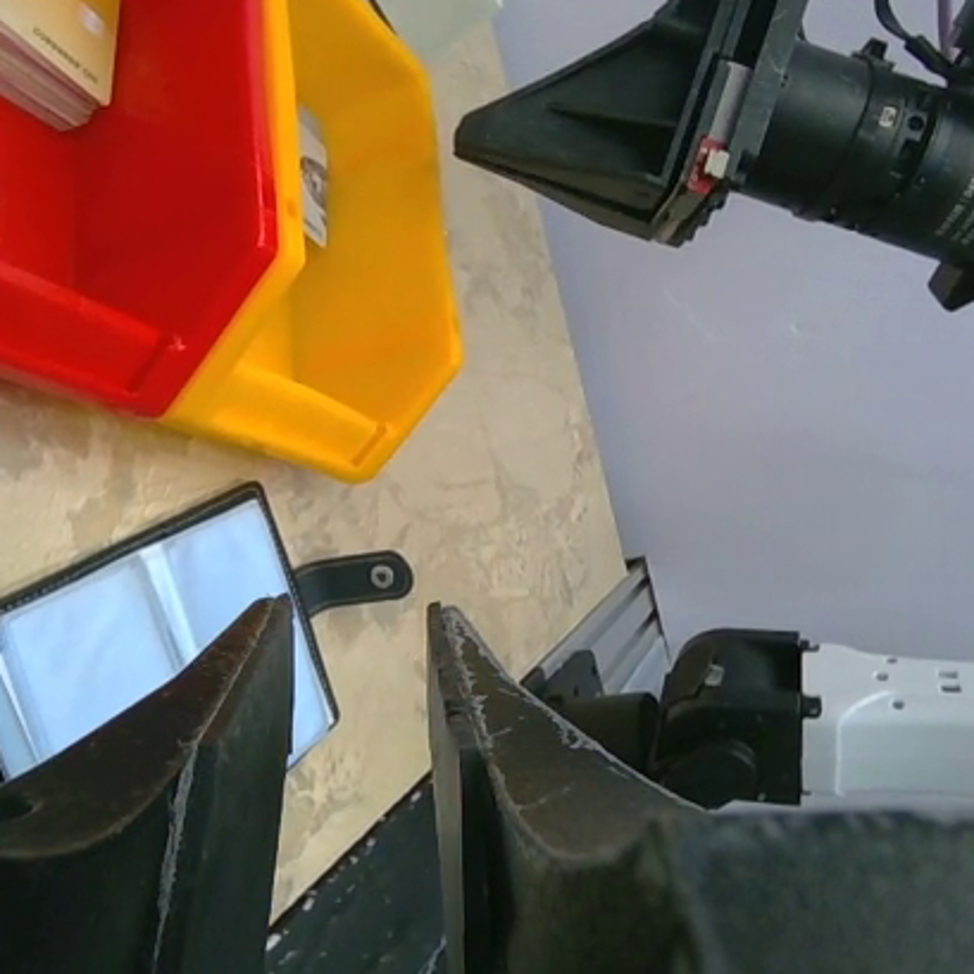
Question: How far must the arm move sideways so the gripper is aligned with the yellow bin at (341,346)? (in m) Roughly is fine. Tell me briefly.
Answer: Looks like 0.02 meters to the left.

Question: Ignoring left-right and up-down, how far ahead of the fingers along the gripper's axis is the yellow bin at (341,346)? (in m) Roughly is fine. Tell me briefly.
Answer: Looks like 0.22 meters.

